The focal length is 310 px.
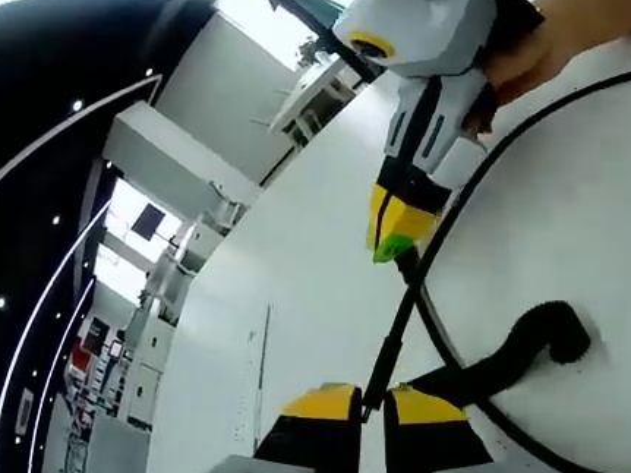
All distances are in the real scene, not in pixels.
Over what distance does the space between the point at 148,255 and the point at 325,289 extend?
22.443 feet

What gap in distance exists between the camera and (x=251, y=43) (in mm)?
3890

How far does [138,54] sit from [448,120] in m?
4.503

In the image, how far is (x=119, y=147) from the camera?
350.7 cm

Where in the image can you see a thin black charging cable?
[391, 333]

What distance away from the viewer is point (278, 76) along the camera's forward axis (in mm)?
4219

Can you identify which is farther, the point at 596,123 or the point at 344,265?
the point at 344,265

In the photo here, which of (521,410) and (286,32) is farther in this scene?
(286,32)

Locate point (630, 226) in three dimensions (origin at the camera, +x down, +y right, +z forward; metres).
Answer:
(-0.005, 0.144, 0.086)

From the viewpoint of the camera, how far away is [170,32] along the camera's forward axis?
333.8cm

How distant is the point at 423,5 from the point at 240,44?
484.8 cm

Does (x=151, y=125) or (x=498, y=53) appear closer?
(x=498, y=53)

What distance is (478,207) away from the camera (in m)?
0.181

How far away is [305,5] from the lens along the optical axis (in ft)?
3.756

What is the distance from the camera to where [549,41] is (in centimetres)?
11.9

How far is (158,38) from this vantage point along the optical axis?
319.4cm

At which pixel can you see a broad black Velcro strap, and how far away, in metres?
[532,333], 0.092 metres

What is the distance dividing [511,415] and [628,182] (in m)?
0.131

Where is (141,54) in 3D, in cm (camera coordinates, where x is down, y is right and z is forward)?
(-238.6, -247.3, 314.6)
